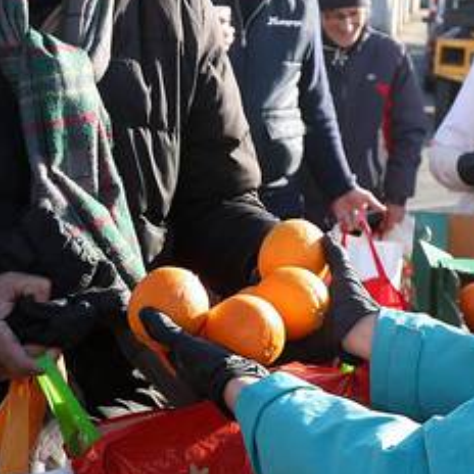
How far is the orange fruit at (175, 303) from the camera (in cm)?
163.2
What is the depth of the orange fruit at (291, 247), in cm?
186.2
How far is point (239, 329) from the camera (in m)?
1.611
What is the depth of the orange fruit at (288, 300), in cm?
171.1
